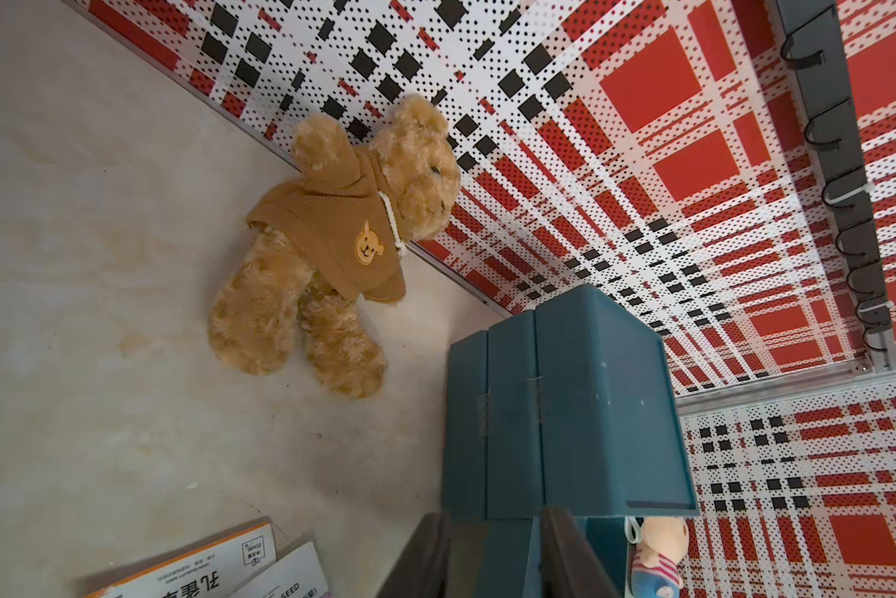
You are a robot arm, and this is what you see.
Relative to where the jaws point in the wrist view, the plush doll seen at (x=371, y=197) is 2.2 centimetres up.
Taken left-right from the claw, the plush doll seen at (x=371, y=197) is located 11.4 centimetres left.
Along the gripper's pointing direction, the plush doll seen at (x=371, y=197) lies ahead of the fingertips by 30.8 centimetres.
